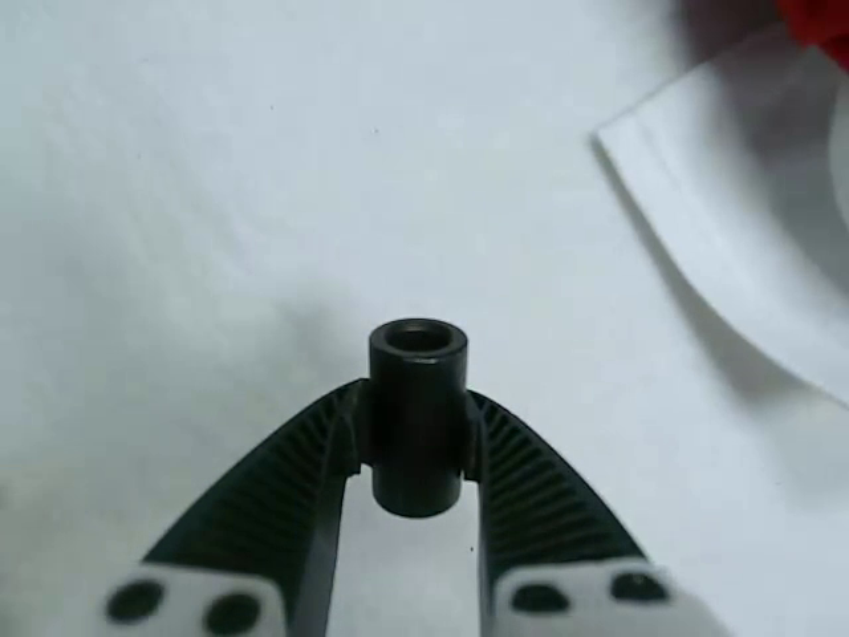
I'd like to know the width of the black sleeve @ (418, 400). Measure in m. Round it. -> 0.02 metres
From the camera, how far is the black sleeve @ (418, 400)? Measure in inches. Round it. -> 5 inches
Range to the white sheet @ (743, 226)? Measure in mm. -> 158 millimetres
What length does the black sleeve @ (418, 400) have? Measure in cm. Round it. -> 4 centimetres
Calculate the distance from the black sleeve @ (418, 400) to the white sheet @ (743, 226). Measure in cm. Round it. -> 10 centimetres
